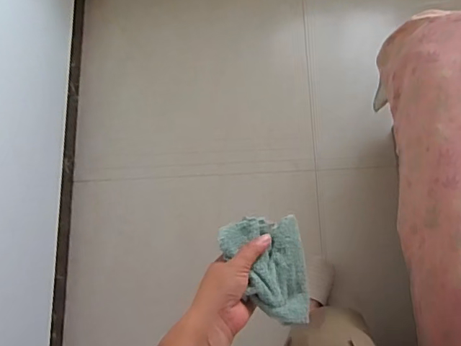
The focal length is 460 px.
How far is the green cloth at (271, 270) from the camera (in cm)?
52.6
